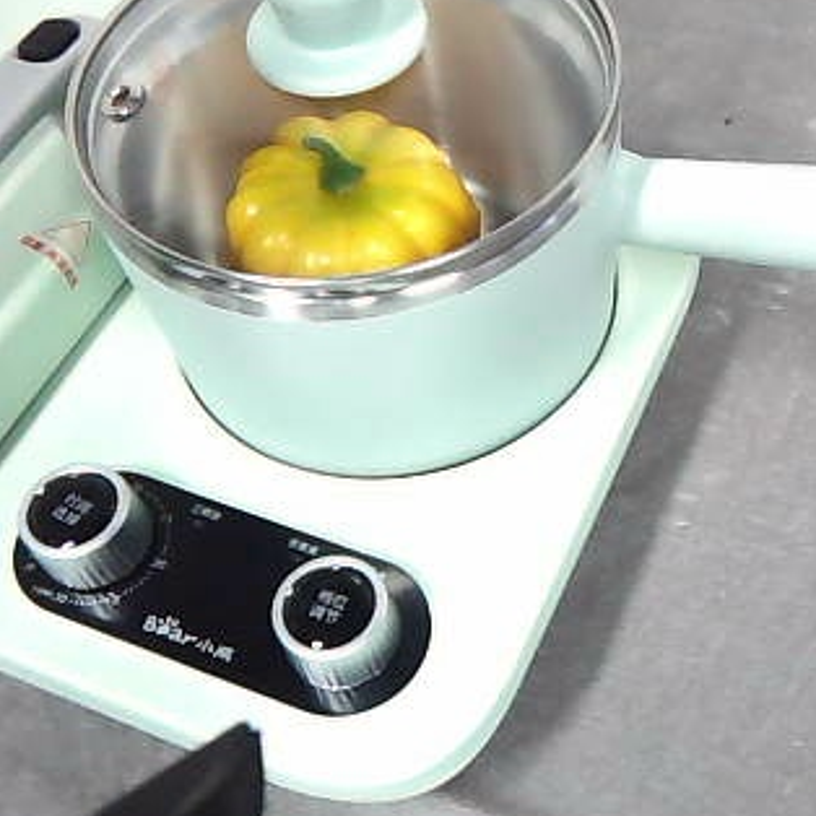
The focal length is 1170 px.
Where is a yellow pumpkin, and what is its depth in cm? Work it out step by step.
Pixel: (352, 198)
Endpoints: (225, 208), (460, 181)
Span in pixels = sqrt((460 - 225)^2 + (208 - 181)^2) = 237 px
Real span: about 7.4 cm
Depth = focal length * real span / span in pixels = 1170 * 7.4 / 237 = 36.5 cm
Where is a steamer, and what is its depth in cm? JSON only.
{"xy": [411, 365], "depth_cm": 32.3}
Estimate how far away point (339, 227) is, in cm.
36.0
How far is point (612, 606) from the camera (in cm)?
40.4
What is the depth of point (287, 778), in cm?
32.7
